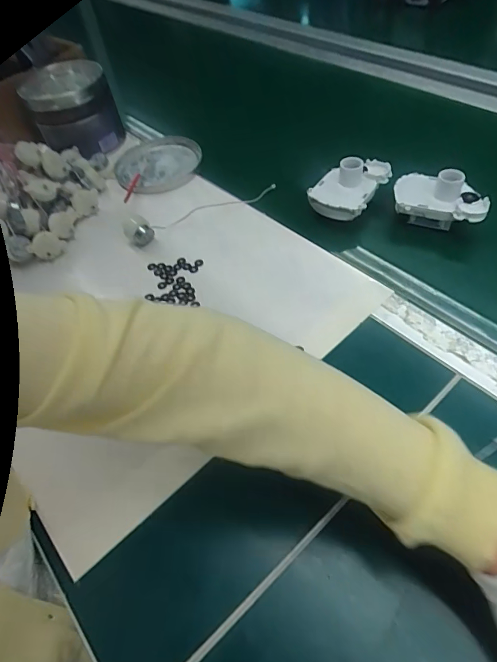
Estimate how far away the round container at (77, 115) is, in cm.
64.1
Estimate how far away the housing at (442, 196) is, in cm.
48.4
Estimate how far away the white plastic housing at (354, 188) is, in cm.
51.6
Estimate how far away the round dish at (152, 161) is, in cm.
62.5
